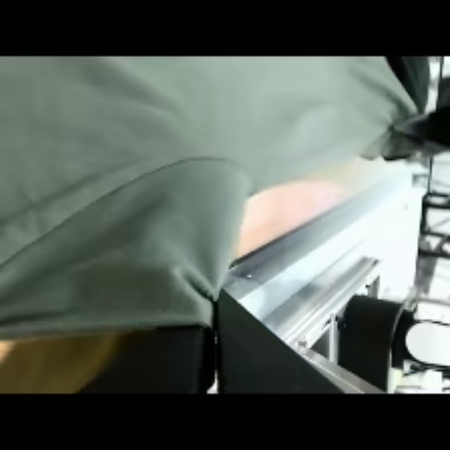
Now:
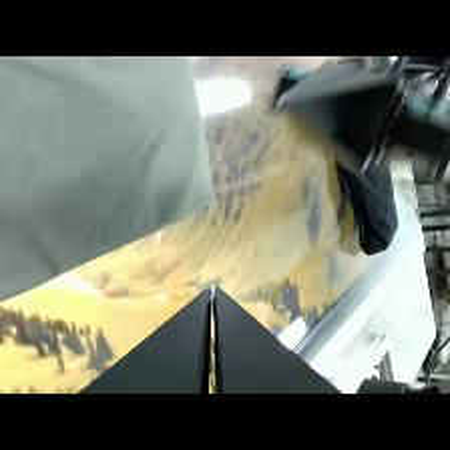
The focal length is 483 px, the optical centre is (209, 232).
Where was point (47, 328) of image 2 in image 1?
out of view
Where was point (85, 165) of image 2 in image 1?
out of view
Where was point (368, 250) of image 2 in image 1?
[388, 155]
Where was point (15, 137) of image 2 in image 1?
out of view
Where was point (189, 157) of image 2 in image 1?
out of view
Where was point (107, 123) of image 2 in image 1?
out of view
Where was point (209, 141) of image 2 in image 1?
out of view
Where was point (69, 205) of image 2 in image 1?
out of view
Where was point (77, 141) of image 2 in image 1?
out of view
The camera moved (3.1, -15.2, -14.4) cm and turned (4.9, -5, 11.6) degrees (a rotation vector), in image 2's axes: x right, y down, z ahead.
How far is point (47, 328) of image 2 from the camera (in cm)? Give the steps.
In image 1: out of view, so can't triangulate
Estimated depth ≈ 38.4 cm
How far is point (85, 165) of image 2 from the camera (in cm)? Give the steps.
In image 1: out of view, so can't triangulate
Estimated depth ≈ 41.5 cm
